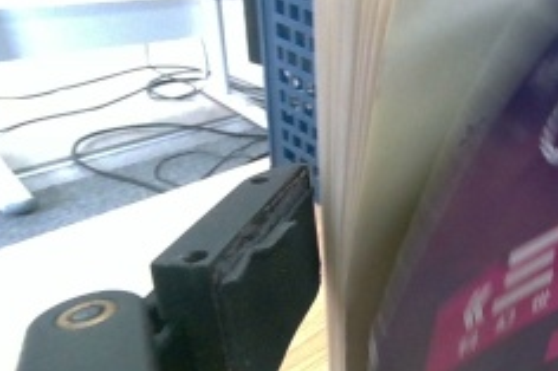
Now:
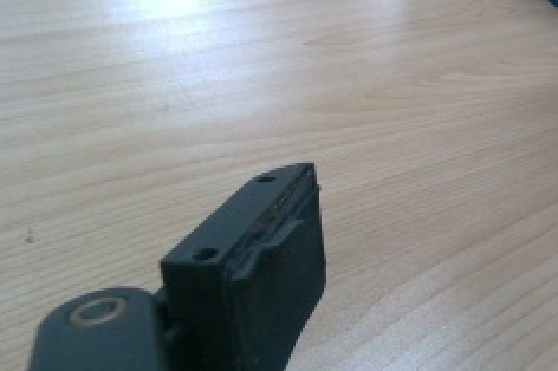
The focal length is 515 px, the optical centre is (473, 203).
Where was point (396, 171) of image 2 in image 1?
out of view
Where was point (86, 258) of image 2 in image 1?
out of view
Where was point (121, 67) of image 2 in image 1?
out of view
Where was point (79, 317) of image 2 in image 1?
on the gripper
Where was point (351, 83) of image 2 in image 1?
out of view
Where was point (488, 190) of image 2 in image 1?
out of view
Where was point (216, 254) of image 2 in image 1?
on the gripper
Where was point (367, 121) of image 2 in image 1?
out of view
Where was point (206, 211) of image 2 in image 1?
out of view
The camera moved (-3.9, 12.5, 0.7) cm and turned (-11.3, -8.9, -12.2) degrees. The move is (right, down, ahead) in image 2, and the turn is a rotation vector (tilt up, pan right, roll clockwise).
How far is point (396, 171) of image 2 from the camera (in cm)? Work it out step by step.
Same point in image 1: out of view, so can't triangulate
Depth by eye ≈ 23.5 cm
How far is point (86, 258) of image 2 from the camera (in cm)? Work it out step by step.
Same point in image 1: out of view, so can't triangulate
Depth by eye ≈ 17.7 cm
